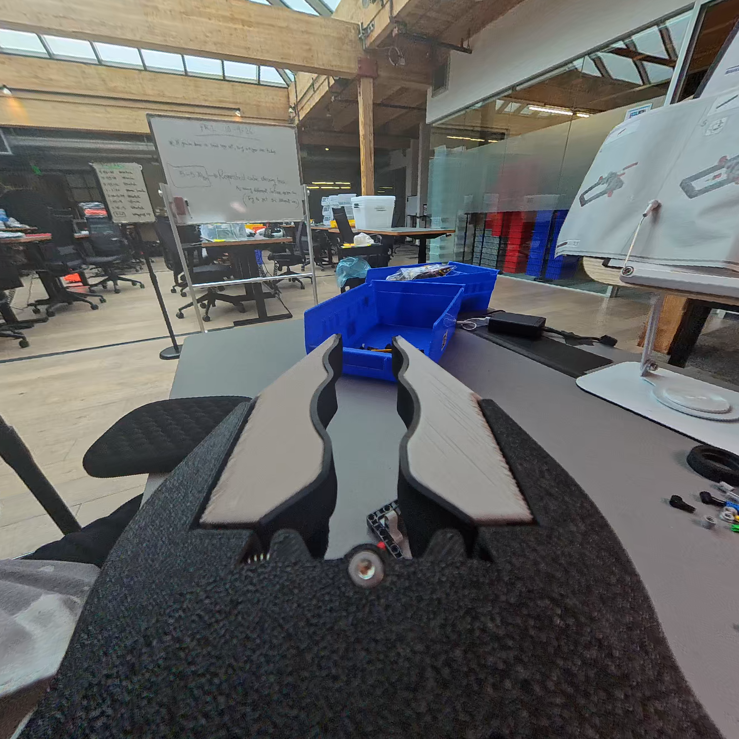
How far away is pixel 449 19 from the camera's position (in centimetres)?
433.6

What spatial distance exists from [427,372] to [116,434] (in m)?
0.412

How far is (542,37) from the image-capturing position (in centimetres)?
358.2

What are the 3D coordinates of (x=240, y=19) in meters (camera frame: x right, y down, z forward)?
(-1.640, -4.464, 3.950)

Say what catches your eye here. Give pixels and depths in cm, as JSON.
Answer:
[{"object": "grey worktop", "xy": [599, 460], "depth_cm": 32.3}, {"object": "blue bin", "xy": [383, 316], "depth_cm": 73.5}, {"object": "black armrest", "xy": [160, 432], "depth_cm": 36.0}, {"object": "wood floor", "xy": [80, 400], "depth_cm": 181.5}]

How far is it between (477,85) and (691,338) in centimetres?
492.2

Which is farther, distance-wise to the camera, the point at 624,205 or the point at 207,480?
the point at 624,205

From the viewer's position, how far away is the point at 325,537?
252mm

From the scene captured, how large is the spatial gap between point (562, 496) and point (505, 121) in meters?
6.003

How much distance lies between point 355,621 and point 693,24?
4.634 metres

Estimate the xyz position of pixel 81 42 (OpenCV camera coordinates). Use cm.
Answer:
(-438.3, -496.9, 471.7)

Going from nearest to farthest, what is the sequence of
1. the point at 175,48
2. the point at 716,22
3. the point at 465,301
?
the point at 465,301, the point at 716,22, the point at 175,48

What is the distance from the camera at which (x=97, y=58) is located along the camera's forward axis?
492.8 centimetres

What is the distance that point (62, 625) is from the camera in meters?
0.214

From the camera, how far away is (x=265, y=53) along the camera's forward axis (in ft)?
13.709

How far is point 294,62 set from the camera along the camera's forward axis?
4.354 m

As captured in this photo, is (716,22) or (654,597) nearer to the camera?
(654,597)

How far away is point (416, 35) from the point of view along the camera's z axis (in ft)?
14.172
